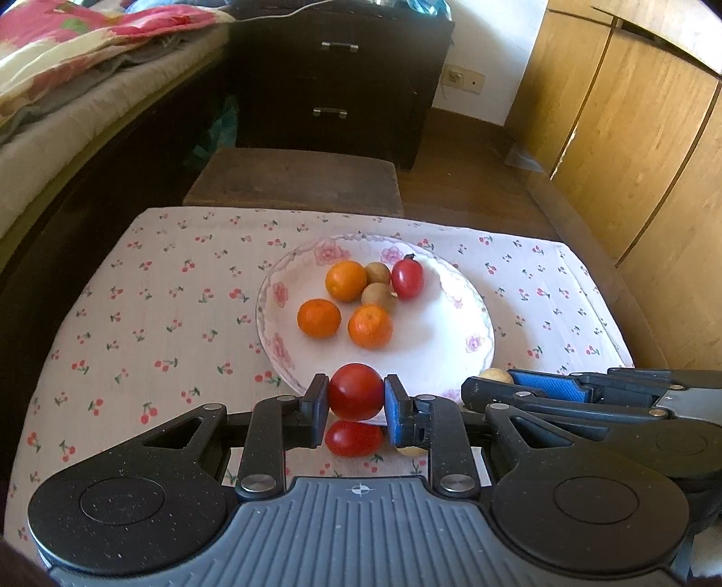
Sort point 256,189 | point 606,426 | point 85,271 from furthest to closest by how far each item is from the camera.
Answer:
1. point 256,189
2. point 85,271
3. point 606,426

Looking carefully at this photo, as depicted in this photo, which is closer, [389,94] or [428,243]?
[428,243]

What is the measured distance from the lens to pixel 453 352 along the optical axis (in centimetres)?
26.8

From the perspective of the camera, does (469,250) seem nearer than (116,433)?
No

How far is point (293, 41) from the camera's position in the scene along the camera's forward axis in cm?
65.8

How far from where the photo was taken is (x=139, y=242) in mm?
308

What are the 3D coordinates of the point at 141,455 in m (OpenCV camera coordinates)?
(-0.051, 0.035, 0.061)

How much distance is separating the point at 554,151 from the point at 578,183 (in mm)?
180

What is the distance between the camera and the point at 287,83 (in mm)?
751

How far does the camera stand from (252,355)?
25.0 centimetres

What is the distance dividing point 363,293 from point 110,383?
0.220m

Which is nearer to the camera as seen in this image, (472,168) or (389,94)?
(389,94)

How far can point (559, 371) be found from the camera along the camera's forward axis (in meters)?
0.282

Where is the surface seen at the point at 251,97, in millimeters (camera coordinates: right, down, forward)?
(-300, -575, 768)

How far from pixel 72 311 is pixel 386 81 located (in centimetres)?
88.2

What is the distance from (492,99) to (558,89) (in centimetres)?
35.2

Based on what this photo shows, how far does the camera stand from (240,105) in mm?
779

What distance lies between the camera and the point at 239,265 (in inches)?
12.29

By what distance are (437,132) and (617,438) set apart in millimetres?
1399

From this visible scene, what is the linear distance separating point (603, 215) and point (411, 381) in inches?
33.56

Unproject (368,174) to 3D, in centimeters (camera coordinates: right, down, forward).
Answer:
(1.3, -18.8, 45.8)

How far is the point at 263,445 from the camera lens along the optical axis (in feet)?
0.247

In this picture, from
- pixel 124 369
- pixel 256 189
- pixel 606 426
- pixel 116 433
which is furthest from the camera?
pixel 256 189
